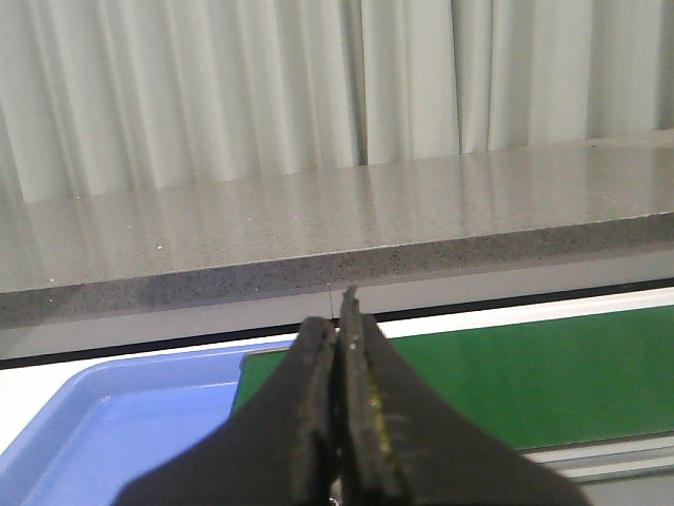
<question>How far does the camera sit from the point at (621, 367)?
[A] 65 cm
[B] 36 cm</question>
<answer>[B] 36 cm</answer>
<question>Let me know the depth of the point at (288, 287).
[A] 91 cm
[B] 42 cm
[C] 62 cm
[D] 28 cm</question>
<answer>[C] 62 cm</answer>
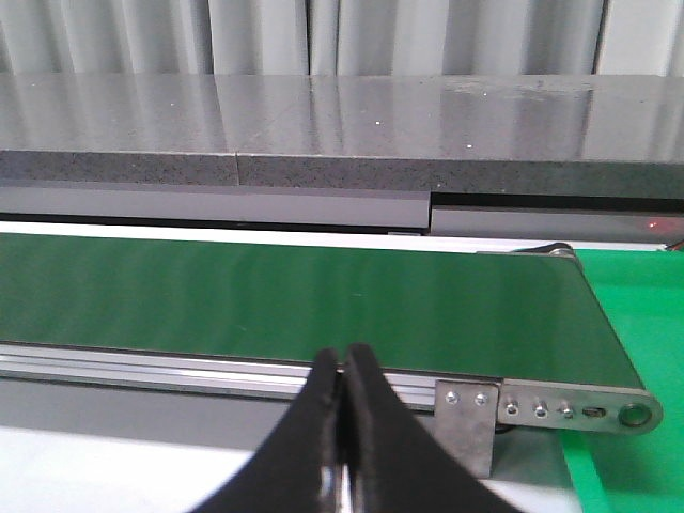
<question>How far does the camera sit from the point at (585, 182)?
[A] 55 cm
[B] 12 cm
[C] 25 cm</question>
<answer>[A] 55 cm</answer>
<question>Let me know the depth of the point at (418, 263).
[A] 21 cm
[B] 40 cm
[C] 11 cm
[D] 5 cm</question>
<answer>[B] 40 cm</answer>
